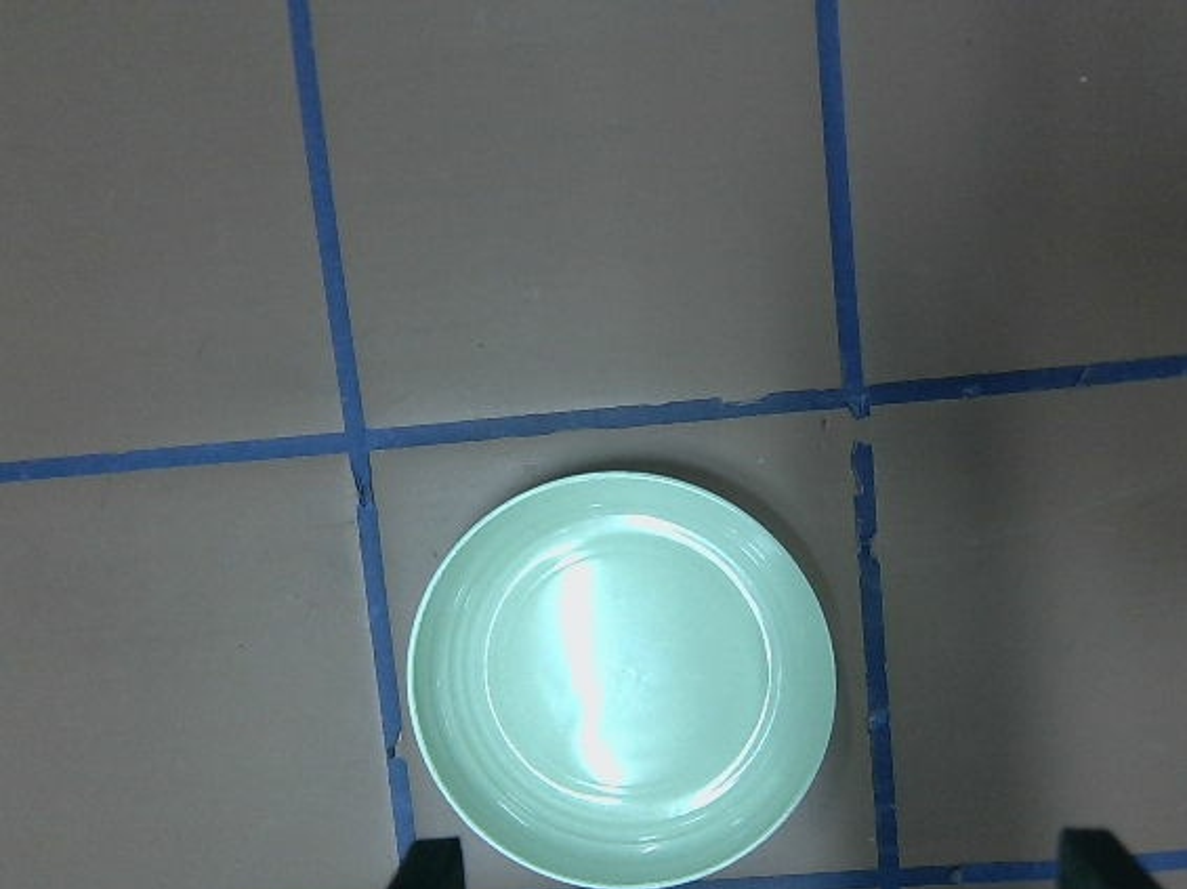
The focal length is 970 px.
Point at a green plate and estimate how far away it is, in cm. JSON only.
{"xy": [625, 679], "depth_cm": 48.0}
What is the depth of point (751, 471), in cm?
46.9
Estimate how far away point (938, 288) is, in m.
0.454
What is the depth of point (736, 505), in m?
0.459
